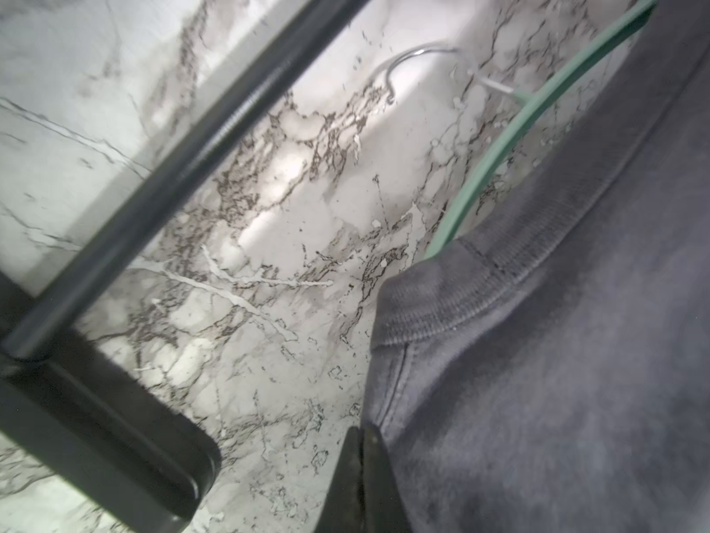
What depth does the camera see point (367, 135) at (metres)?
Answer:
Approx. 0.178m.
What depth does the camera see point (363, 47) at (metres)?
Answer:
Approx. 0.173m.
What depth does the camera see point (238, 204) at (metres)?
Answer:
Approx. 0.172m.
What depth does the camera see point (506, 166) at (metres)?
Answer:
Approx. 0.191m.
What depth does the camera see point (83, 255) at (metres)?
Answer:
Approx. 0.138m.
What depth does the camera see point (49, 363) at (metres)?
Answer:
Approx. 0.145m.
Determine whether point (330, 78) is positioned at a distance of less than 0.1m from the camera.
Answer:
No.
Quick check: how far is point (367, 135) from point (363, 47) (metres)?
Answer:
Approx. 0.045m.
